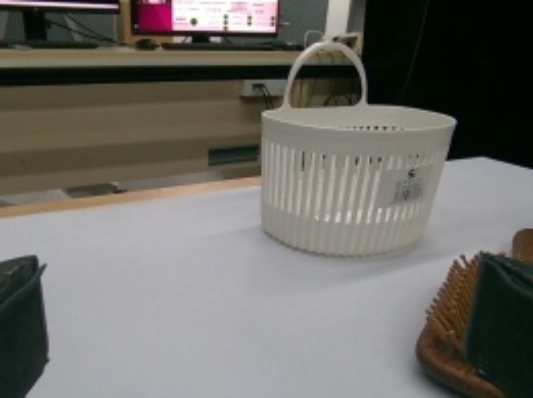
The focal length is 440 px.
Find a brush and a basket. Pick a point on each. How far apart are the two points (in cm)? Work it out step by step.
Brush: pixel (442, 360), depth ≈ 21.5 cm
Basket: pixel (352, 158), depth ≈ 30.9 cm
Gap in the image plane ≈ 11.8 cm
Depth gap = 30.9 - 21.5 = 9.4 cm
Straight-line distance = √(gap in the image plane² + depth gap²) = √(11.8² + 9.4²) = 15.1 cm
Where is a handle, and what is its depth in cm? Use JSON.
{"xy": [319, 45], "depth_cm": 37.5}
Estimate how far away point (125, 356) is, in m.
0.237
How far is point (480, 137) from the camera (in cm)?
146.9
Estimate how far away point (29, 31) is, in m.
1.653
